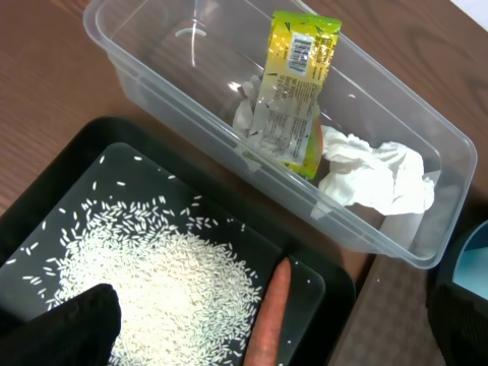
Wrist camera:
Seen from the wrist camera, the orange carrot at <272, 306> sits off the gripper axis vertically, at 15 cm down.
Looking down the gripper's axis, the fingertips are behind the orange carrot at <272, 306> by 14 cm.
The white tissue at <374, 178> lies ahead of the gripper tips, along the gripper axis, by 21 cm.
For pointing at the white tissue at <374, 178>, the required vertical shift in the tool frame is down.
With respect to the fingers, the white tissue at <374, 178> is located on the right.
